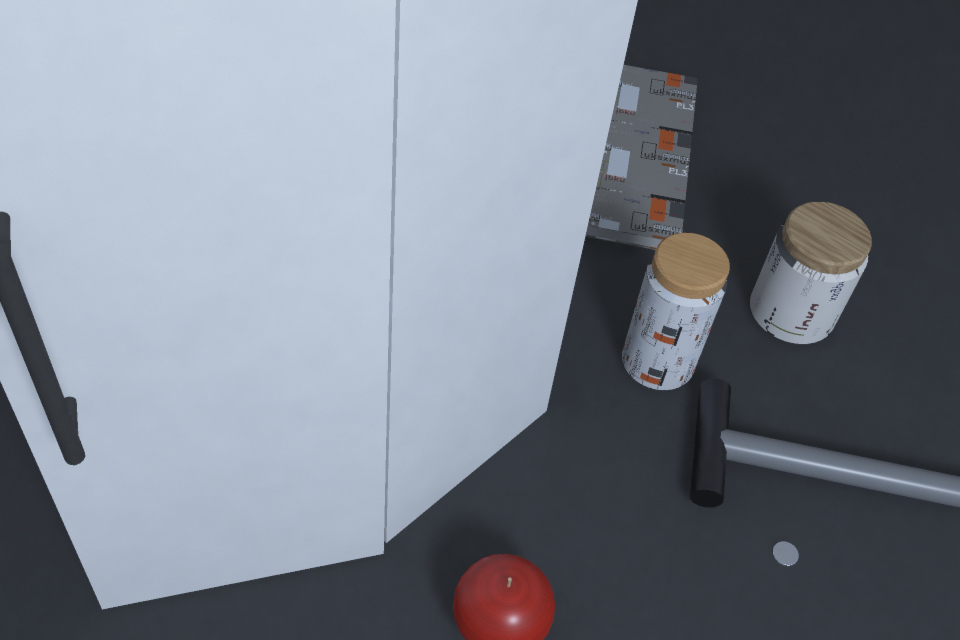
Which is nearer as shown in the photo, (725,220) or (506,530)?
(506,530)

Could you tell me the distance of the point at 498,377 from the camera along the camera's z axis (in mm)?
835

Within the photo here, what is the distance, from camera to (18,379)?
23.61 inches

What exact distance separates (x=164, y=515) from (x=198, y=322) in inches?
7.88

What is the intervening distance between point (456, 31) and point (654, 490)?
0.504 m

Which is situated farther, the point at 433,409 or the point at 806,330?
the point at 806,330

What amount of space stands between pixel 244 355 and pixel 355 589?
0.288m

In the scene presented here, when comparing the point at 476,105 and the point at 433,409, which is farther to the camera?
the point at 433,409

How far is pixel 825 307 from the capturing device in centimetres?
98.1

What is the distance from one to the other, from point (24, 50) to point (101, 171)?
7.1 cm

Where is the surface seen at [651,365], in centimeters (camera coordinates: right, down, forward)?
(14.4, 3.8, 95.6)

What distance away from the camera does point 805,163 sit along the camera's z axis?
3.859 feet

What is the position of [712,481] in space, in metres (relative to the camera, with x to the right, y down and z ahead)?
(0.184, 0.128, 0.902)

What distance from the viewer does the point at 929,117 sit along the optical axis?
123.6cm

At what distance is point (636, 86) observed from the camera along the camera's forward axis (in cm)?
120.5

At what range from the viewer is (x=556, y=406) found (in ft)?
3.172

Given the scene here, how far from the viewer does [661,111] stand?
1.184 metres
